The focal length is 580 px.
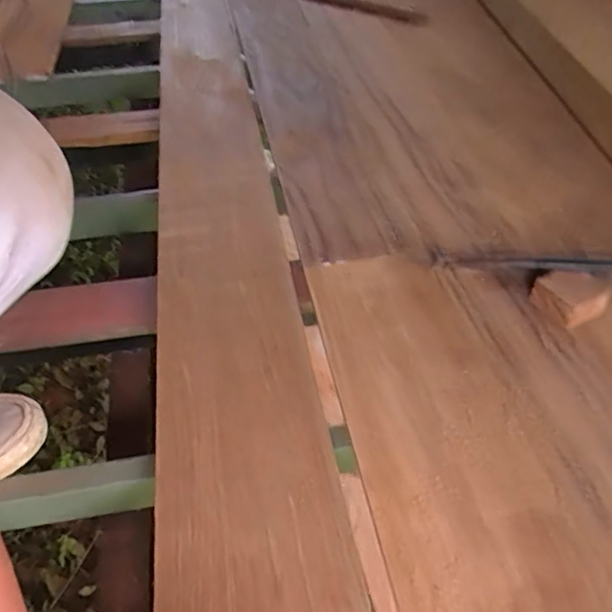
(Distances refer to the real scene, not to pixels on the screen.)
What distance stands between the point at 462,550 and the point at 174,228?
1.798 feet

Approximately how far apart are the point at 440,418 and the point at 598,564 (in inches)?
7.21

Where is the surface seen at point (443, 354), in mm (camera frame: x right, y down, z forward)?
(153, 54, 642)

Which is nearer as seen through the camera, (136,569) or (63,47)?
(136,569)

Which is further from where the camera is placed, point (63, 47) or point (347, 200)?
point (63, 47)

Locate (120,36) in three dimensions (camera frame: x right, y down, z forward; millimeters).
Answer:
(-434, -628, 1368)

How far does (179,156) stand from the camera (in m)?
0.957

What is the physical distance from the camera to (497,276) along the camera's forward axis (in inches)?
28.63

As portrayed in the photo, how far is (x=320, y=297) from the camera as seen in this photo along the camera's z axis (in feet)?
2.387

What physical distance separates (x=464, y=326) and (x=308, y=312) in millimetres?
189

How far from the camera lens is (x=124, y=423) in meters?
0.714

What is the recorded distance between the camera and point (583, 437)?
1.856 ft

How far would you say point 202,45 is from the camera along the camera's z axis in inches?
48.19

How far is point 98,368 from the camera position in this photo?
79.53 inches

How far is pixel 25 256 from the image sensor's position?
33.8cm

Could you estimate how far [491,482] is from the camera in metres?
0.532

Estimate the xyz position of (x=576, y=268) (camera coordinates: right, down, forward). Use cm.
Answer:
(32.2, -4.4, 69.3)

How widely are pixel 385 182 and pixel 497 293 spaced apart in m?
0.263

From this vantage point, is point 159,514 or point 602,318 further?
point 602,318

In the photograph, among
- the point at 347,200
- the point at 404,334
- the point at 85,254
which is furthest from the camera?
the point at 85,254

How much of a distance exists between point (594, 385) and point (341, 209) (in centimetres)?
40.7

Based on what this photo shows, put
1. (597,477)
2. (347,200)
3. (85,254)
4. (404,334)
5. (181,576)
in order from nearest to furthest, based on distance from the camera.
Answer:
(181,576) < (597,477) < (404,334) < (347,200) < (85,254)

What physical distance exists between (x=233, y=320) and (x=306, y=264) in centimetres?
14.5
